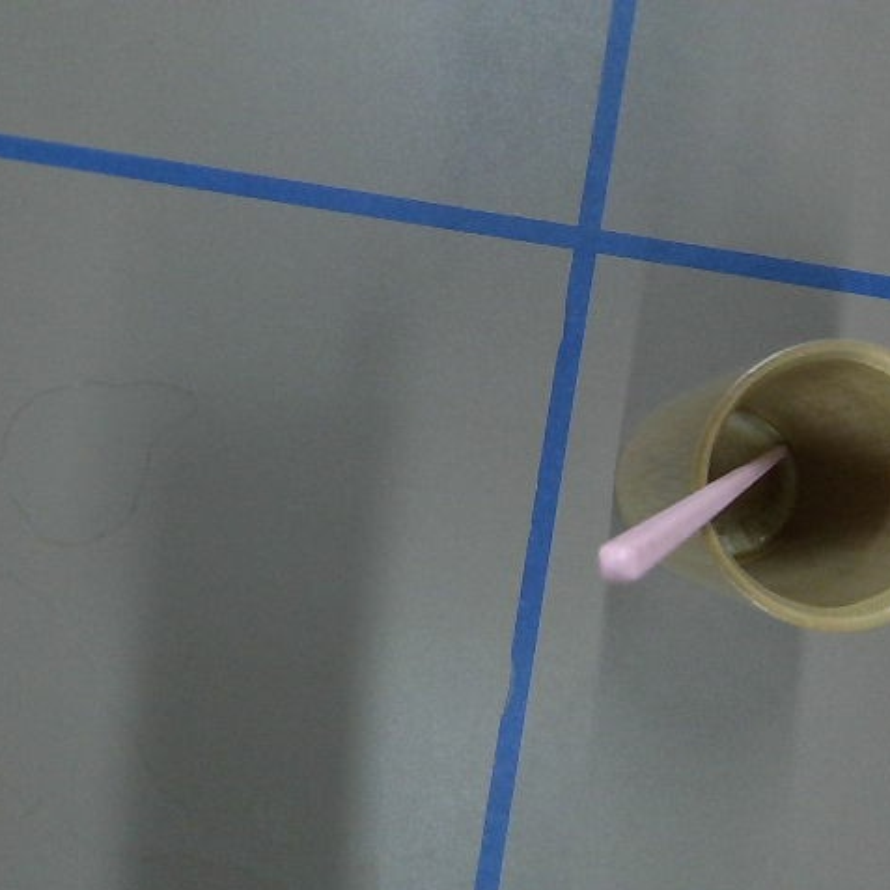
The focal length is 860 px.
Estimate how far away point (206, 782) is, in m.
0.36
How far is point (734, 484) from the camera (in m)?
0.22
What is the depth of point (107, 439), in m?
0.36
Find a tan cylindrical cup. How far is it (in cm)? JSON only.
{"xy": [842, 542], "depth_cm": 29.9}
